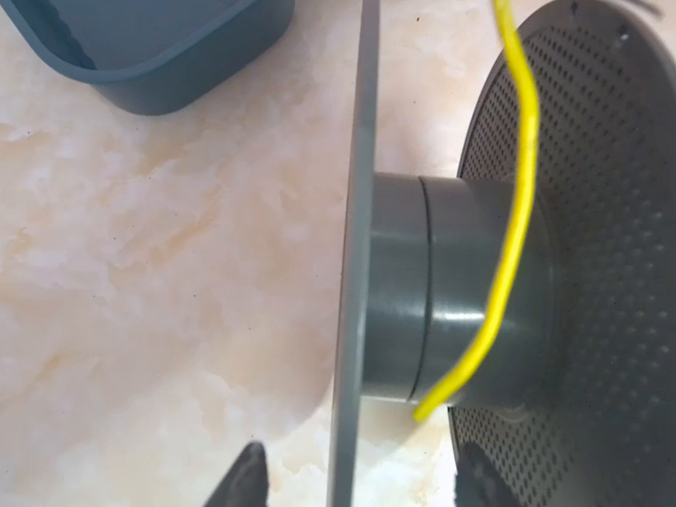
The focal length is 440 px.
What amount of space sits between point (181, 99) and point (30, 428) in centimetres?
19.5

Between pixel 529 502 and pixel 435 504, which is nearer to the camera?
pixel 529 502

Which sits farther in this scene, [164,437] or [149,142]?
[149,142]

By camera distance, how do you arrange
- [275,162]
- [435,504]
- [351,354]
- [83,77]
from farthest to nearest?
[275,162]
[435,504]
[83,77]
[351,354]

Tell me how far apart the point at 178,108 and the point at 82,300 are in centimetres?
12.4

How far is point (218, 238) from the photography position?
0.277 m

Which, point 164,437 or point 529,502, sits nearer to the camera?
point 529,502

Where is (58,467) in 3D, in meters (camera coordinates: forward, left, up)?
(0.256, 0.152, -0.108)

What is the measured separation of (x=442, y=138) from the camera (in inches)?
11.34

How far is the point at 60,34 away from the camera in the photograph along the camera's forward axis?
281 millimetres

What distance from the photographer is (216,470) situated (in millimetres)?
256

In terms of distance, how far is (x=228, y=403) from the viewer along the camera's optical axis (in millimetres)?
261

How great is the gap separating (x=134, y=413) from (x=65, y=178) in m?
0.143

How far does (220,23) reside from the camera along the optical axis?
230 mm

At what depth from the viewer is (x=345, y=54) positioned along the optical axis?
0.977 feet

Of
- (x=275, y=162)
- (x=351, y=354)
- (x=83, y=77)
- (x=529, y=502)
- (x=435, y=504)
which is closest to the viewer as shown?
(x=351, y=354)

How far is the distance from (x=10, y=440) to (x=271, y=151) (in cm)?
21.1

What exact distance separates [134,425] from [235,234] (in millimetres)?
114

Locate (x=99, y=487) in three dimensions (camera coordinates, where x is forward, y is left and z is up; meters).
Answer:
(0.254, 0.129, -0.118)

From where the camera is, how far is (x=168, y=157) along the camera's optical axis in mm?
285

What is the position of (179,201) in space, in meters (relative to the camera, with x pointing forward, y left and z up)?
(0.281, 0.100, 0.032)

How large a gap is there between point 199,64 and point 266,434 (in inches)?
7.97

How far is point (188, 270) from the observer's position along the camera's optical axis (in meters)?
0.274
